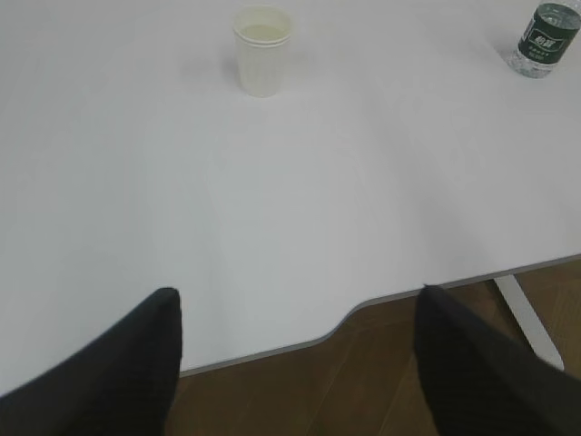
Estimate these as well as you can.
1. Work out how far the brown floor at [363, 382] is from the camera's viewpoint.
110 centimetres.
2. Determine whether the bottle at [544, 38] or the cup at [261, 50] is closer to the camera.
The cup.
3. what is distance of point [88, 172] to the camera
48 centimetres.
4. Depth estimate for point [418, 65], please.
63 centimetres.
